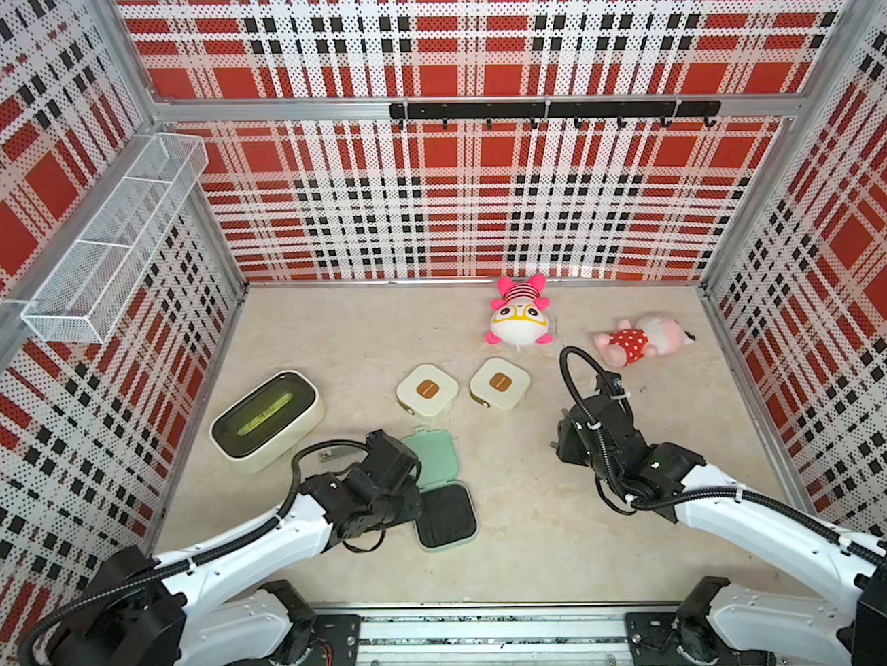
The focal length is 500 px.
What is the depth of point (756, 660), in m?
0.728
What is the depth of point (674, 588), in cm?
80.8
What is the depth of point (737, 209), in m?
1.106
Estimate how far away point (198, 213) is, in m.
1.065
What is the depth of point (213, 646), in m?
0.519
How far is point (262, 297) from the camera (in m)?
1.231
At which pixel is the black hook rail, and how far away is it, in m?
(400, 111), 0.893 m
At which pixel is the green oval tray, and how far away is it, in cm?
(274, 418), 93.5 cm
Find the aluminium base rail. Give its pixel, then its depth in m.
(406, 664), 0.742 m
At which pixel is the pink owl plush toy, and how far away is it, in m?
(519, 319), 1.073 m
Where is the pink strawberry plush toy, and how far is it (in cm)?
(652, 335), 104.2 cm
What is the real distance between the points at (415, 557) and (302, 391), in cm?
37.4
